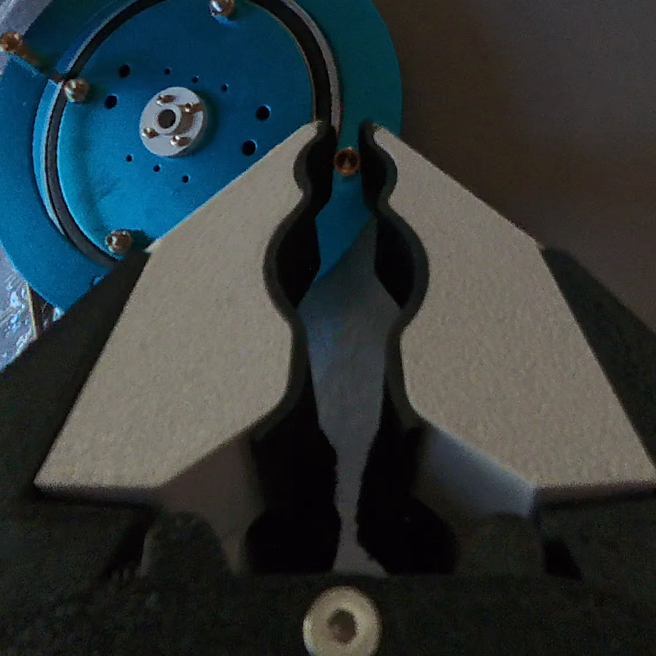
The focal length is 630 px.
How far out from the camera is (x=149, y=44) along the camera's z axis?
17.0 centimetres

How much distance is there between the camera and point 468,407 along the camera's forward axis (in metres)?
0.074

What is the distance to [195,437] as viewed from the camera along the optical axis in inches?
2.88

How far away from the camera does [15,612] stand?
6.2 centimetres

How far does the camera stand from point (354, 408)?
0.578ft

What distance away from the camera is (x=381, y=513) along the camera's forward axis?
0.564 feet

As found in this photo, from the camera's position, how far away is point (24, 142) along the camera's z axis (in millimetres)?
180

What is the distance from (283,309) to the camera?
8.7 centimetres
